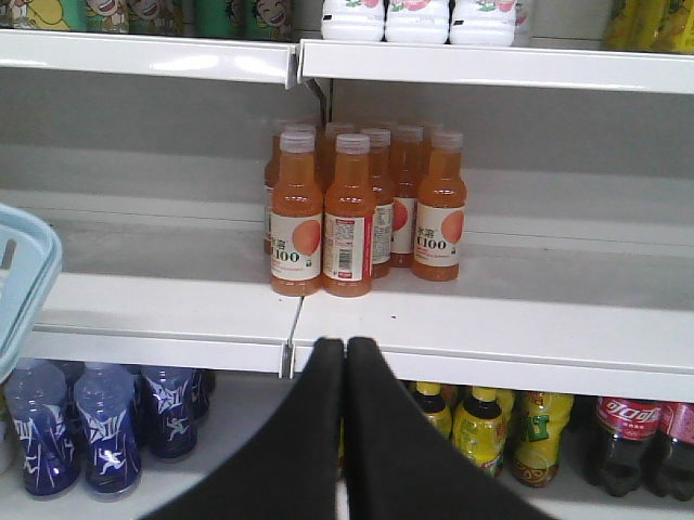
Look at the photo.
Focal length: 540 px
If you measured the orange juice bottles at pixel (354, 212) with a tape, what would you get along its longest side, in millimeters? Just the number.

198

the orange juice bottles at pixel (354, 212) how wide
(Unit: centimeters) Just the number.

5.8

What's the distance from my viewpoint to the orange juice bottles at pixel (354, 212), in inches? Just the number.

24.9

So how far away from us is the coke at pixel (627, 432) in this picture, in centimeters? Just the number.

72.7

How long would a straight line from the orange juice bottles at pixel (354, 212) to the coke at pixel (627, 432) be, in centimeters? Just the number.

48.0

